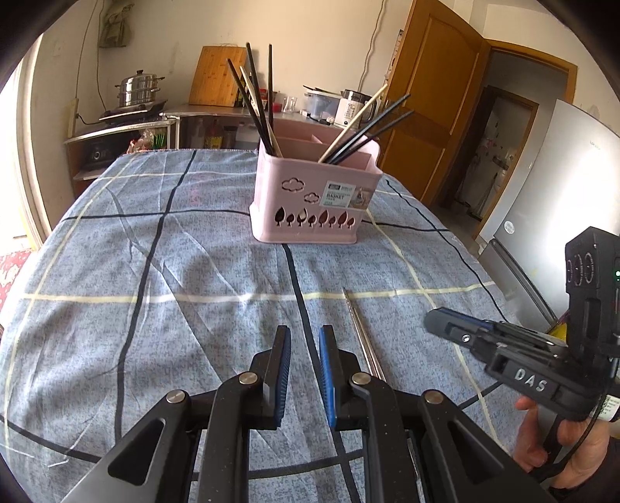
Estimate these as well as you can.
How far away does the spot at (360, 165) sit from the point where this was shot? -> About 29.8 centimetres.
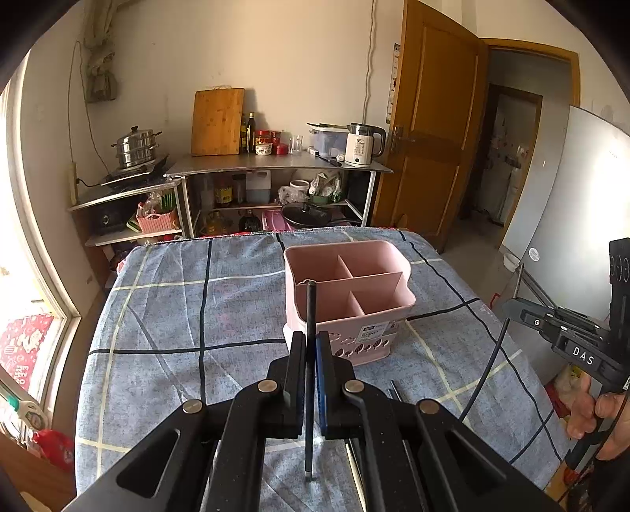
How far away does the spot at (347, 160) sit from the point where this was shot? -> About 120.4 centimetres.
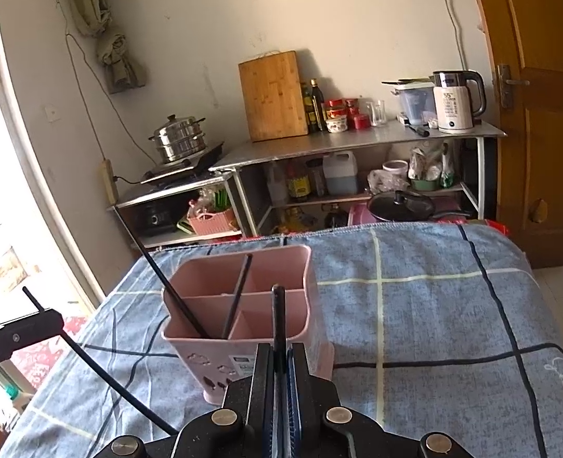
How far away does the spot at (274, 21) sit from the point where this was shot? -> About 138.8 centimetres.
